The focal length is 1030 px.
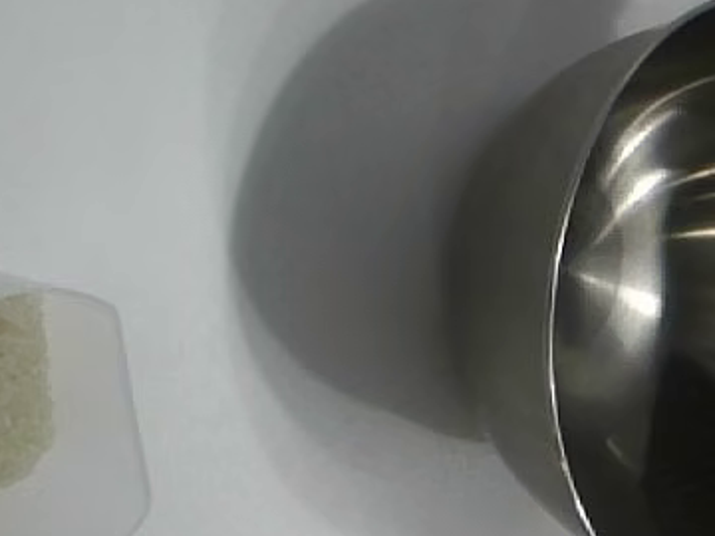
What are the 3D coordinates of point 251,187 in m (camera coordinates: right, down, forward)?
(-0.037, -0.028, 0.356)

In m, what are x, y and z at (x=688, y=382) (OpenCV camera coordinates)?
(0.036, 0.012, 0.117)

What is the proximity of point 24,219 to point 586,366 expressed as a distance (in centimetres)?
23.7

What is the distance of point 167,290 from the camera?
342mm

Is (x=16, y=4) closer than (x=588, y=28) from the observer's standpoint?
Yes

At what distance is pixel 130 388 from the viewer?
0.312 m

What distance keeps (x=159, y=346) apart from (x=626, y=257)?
206 millimetres

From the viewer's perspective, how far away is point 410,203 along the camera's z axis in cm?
39.1

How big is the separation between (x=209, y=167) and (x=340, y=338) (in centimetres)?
8.4

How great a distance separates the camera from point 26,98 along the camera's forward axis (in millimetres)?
306

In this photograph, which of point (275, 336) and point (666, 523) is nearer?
point (666, 523)

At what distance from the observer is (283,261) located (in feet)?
1.205

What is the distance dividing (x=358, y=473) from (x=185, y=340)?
9.2 cm

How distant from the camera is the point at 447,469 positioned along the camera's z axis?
421 mm

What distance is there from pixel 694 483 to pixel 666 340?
34.9 cm

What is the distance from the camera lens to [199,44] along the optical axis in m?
0.338

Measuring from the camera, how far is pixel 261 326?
0.365 m

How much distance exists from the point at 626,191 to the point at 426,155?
0.095m

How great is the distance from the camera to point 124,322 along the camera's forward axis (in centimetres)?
33.6

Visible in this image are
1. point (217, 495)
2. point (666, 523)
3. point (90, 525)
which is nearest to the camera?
point (666, 523)

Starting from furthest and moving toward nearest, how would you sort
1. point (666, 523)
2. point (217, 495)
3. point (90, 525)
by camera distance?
1. point (217, 495)
2. point (90, 525)
3. point (666, 523)

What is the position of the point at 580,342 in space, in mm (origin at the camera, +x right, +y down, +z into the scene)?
(92, 30, 432)

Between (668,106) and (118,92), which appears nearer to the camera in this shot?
(118,92)
